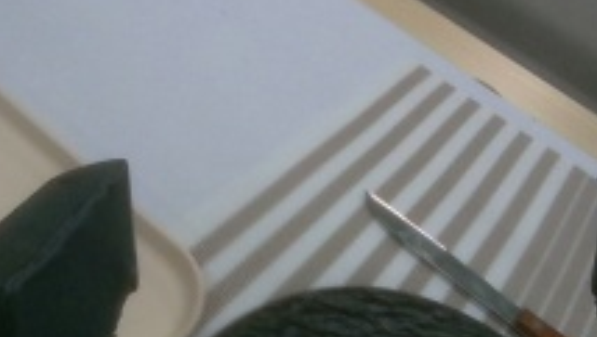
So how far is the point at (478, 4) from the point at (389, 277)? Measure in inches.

roughly 67.3in

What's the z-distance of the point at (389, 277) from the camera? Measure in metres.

roughly 0.324m

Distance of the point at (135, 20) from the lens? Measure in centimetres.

roughly 41.2cm

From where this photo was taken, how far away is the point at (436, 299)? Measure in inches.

roughly 12.7in

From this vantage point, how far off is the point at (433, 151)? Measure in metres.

roughly 0.402m

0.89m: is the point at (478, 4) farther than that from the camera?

yes

